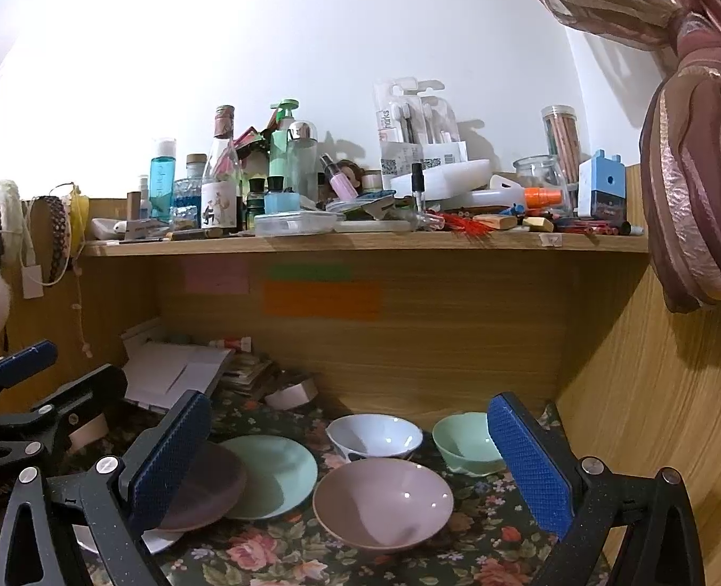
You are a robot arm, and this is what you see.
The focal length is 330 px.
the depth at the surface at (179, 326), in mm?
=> approx. 616 millimeters
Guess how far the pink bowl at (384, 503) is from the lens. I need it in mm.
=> approx. 359 millimeters
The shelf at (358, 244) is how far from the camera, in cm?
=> approx. 29.6 centimeters
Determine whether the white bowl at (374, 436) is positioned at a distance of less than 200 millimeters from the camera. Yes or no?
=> no
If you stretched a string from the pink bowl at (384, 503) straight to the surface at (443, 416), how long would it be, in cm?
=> approx. 22.0 centimeters
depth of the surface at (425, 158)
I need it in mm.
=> approx. 431 millimeters
